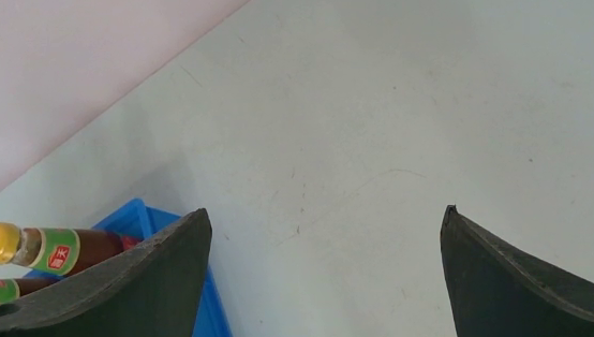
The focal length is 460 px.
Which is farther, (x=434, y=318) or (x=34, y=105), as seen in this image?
(x=34, y=105)

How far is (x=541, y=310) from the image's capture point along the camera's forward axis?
0.078 metres

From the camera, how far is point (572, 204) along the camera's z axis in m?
0.363

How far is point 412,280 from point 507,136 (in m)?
0.155

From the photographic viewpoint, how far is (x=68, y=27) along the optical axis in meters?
0.555

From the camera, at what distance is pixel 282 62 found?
21.51 inches

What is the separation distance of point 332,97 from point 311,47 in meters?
0.072

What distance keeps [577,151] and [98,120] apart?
601 mm

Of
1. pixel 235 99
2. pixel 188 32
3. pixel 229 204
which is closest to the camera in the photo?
pixel 229 204

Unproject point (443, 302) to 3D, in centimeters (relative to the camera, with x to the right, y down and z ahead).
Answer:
(12.7, 11.5, 39.1)

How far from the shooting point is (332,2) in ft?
1.763

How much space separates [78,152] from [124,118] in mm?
91

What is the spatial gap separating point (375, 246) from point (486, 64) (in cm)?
20.3

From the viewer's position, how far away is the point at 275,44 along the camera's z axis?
0.560 m

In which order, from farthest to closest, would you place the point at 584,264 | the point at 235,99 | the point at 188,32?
the point at 188,32 > the point at 235,99 > the point at 584,264

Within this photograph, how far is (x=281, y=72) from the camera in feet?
1.785

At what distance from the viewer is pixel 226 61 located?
589 mm

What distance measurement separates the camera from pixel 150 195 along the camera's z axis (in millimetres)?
586

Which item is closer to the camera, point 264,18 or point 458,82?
point 458,82

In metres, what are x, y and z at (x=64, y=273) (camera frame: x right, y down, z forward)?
(-0.204, 0.093, 0.421)

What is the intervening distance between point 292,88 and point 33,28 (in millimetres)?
300

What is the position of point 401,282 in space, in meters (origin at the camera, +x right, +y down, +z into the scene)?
(0.095, 0.103, 0.411)
